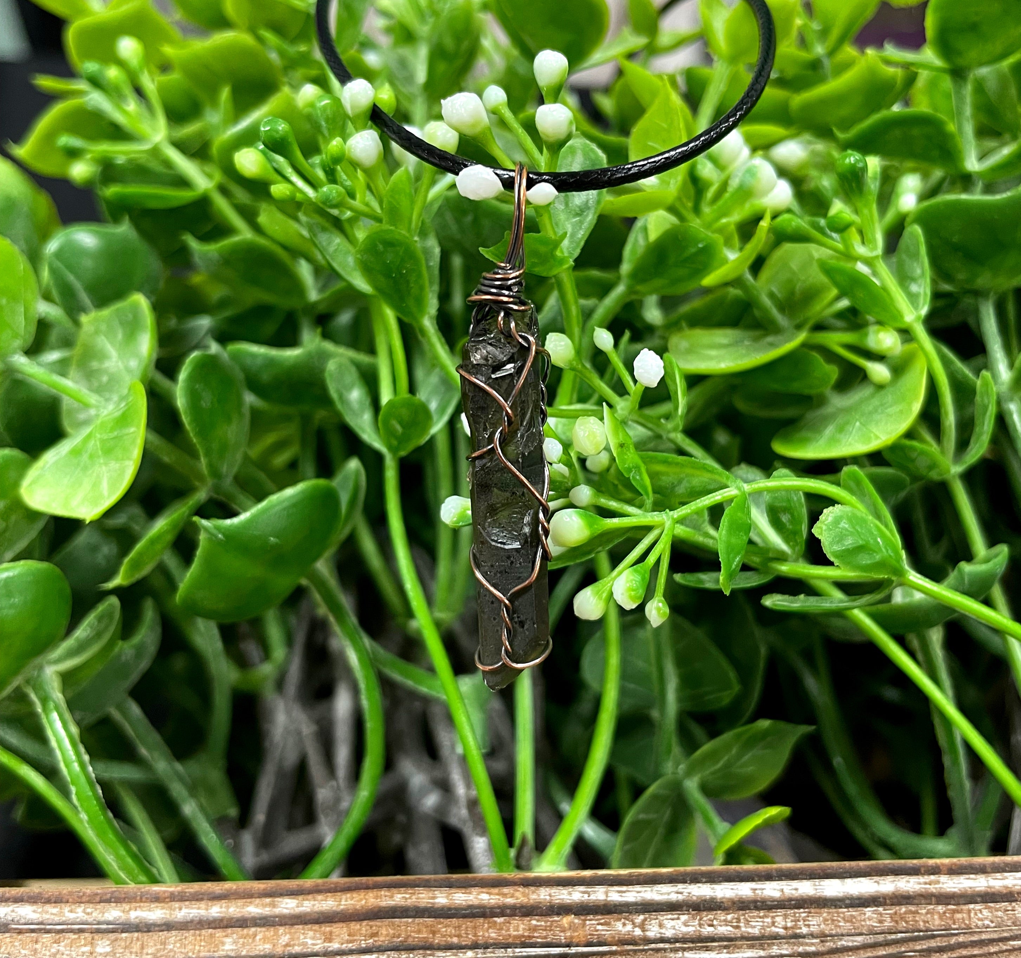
**Tell me the distance between the camera and the thin plant stem at (596, 745). No need to be exact. Answer in a sentence.**
The depth is 138 mm.

**What's the distance from my viewpoint to the green stem at (442, 666)? No need to be exact. Answer in a sentence.**
It's 137 mm away.

**Please tell me the depth of the point at (907, 608) as seen from the camera. No need to be exact. Tell me briefly.**
About 136 mm from the camera.

**Which is farther out, the wire wrapped pendant at (506, 462) or the point at (103, 559)? Tell me briefly.**
The point at (103, 559), I'd say.

**What is the distance between the camera and the green leaf at (259, 553)? No need to be exact. Tell me briefly.**
133 mm.

